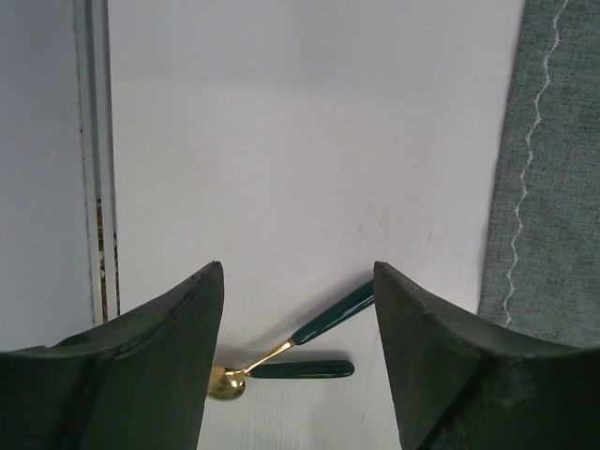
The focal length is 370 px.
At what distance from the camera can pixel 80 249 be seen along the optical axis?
13.88 inches

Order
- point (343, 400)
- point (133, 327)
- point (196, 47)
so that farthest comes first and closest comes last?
point (343, 400) → point (196, 47) → point (133, 327)

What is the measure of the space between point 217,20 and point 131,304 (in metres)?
0.24

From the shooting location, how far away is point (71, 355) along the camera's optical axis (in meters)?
0.05

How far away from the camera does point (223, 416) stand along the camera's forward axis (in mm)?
332

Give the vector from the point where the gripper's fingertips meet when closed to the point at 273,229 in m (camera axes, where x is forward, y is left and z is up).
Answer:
(0.131, 0.020, 0.016)

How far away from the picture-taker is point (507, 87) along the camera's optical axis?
229 mm

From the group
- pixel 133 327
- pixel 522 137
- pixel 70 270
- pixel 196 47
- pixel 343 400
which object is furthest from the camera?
pixel 70 270

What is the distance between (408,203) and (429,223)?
0.068ft

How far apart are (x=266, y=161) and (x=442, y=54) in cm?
13.7

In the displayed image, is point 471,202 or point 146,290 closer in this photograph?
point 471,202

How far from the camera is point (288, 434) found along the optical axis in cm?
32.4

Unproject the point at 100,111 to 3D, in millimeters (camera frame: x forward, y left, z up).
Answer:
(307, 171, 97)

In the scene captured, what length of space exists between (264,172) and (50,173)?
194mm

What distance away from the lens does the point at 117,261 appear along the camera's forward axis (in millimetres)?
317

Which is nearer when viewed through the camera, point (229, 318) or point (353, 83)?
point (353, 83)

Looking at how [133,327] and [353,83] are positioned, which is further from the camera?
[353,83]

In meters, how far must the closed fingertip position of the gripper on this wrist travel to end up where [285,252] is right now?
0.13

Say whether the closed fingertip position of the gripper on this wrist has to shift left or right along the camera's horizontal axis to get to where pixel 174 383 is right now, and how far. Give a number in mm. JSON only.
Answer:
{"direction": "left", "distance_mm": 30}

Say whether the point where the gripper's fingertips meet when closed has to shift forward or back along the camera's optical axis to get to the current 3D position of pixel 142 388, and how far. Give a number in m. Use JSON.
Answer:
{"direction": "back", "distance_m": 0.075}

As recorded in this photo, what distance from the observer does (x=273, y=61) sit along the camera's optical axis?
25.1 centimetres

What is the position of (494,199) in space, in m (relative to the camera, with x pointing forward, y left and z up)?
(0.246, -0.130, 0.018)

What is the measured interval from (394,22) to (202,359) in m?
0.23

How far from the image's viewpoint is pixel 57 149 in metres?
0.32

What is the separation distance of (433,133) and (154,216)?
8.74 inches

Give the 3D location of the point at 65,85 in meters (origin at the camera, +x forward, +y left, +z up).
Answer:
(0.310, 0.204, 0.120)

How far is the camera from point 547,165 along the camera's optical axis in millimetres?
235
